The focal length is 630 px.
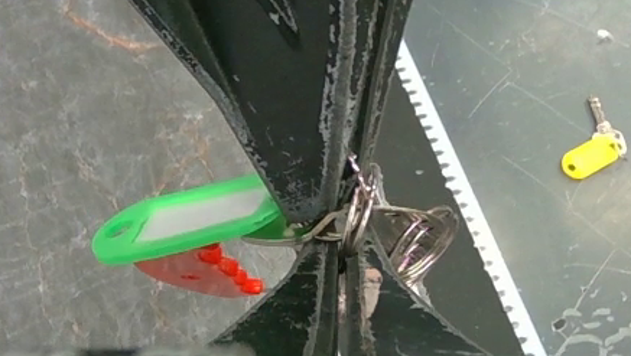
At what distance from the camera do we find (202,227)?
136mm

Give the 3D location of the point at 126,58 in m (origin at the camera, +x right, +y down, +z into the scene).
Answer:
(-0.142, -0.090, 0.475)

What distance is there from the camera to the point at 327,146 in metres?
0.110

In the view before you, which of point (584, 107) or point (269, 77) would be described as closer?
point (269, 77)

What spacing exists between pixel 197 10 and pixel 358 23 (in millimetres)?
34

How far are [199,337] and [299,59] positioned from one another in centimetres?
31.5

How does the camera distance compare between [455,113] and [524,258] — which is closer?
[524,258]

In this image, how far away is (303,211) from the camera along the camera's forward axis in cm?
12.1

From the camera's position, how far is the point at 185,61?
0.377 ft

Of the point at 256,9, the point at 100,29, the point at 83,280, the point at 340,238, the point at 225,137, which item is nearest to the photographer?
the point at 256,9

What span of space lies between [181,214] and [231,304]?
0.268 metres

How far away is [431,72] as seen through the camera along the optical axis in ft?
1.575

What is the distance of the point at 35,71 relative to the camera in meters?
0.466

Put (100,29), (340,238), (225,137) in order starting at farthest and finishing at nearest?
(100,29), (225,137), (340,238)

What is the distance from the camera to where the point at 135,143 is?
0.444m

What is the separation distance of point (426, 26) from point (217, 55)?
0.411m

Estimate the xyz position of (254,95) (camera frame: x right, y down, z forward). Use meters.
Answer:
(-0.011, -0.015, 0.114)

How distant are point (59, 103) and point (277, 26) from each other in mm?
395

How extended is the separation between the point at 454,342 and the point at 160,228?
7.9cm

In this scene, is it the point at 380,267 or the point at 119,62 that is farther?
the point at 119,62

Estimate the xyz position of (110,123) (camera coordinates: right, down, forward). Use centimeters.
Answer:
(-14.5, -3.9, 45.1)

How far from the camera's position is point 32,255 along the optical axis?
407 mm

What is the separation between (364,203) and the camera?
0.125 m
